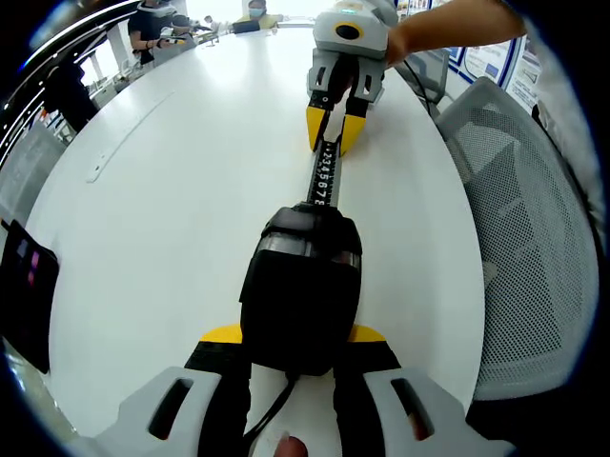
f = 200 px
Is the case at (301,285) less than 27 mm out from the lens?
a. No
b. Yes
a
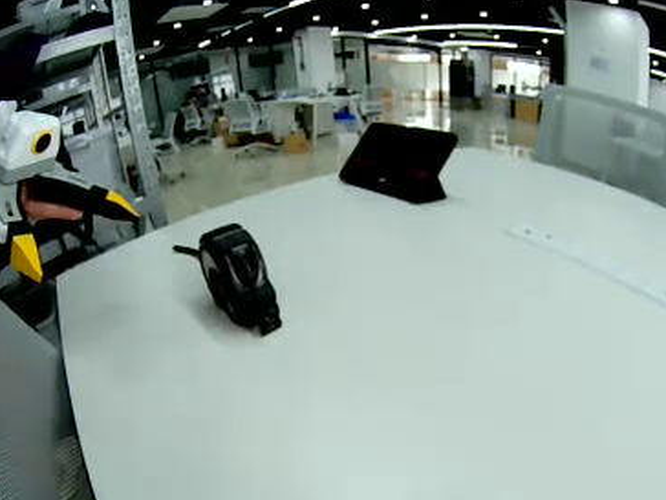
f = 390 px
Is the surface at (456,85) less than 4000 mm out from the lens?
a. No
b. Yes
a
